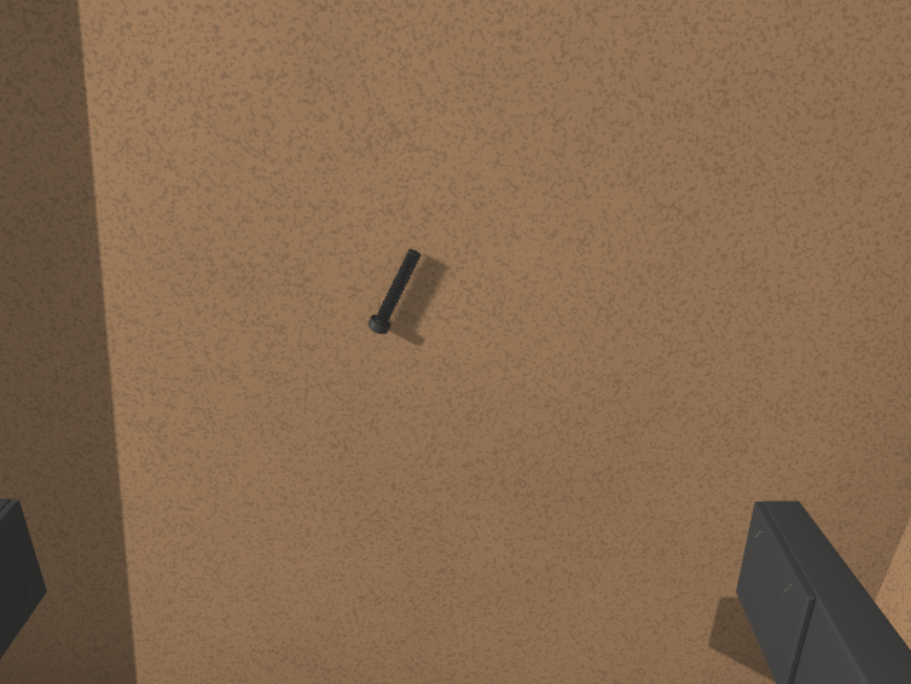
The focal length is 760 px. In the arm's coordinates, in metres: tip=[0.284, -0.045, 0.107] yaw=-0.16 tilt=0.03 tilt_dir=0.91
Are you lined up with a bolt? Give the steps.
Bolt: at (395, 294)
Where the gripper would land: (417, 345)
Offset right in the picture ≈ -0.004 m
Offset up in the picture ≈ 0.014 m
Picture right, in the arm's axes = (cos(yaw), sin(yaw)) = (cos(-0.16), sin(-0.16)) = (0.987, -0.159)
Picture up, in the arm's axes = (-sin(yaw), cos(yaw)) = (0.159, 0.987)
Move = offset right × picture right + offset up × picture up = -0.004 × (0.987, -0.159) + 0.014 × (0.159, 0.987) = (-0.002, 0.014) m
New position = tip + move = (0.284, -0.045) + (-0.002, 0.014) = (0.282, -0.031) m
Distance to move = √((-0.002)² + 0.014²) = 0.014 m
Lined up (within 0.02 m)? 0.014 < 0.02, so yes
